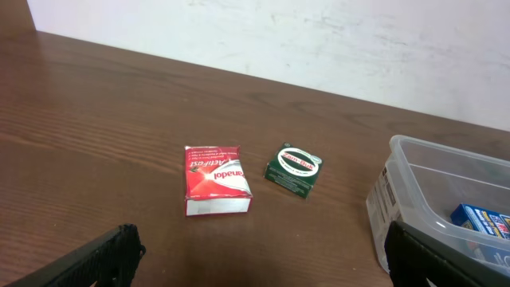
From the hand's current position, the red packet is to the left.
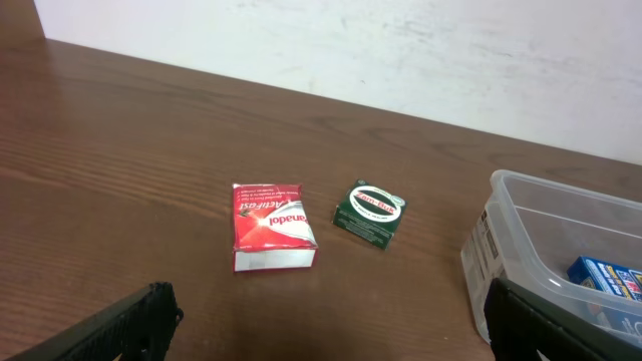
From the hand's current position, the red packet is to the left.
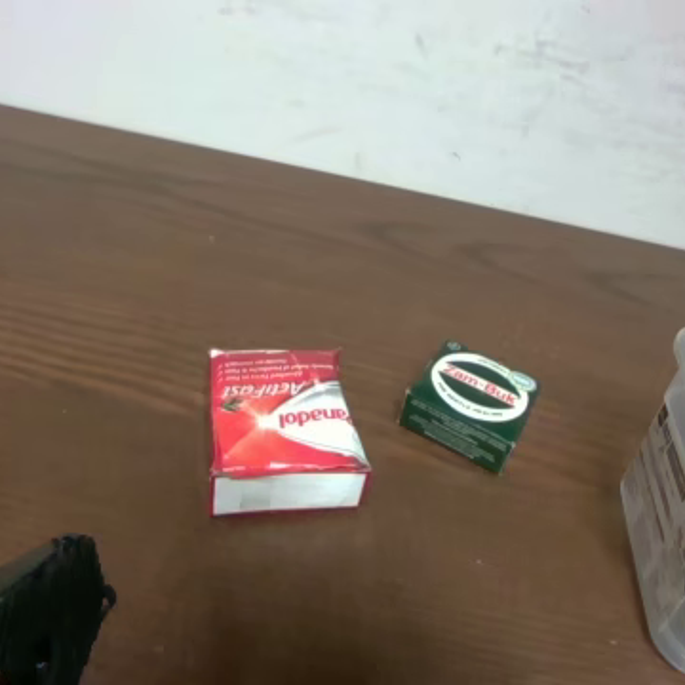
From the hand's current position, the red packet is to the left.
